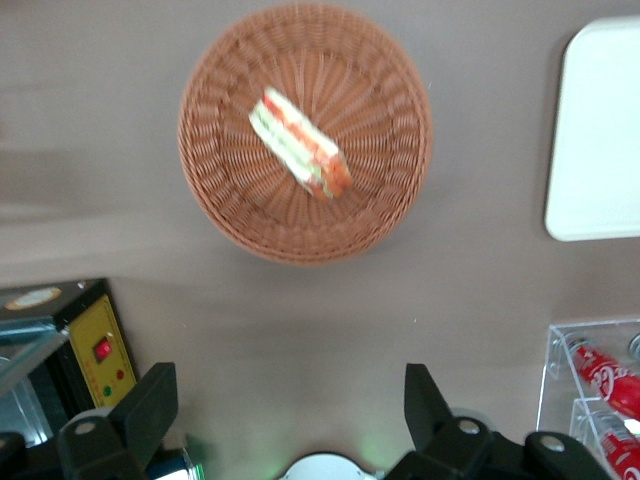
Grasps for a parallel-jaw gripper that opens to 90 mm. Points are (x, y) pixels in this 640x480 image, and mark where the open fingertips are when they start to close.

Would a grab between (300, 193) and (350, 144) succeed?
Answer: Yes

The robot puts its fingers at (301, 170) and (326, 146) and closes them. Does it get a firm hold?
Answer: No

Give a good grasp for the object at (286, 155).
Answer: [[277, 179], [337, 121]]

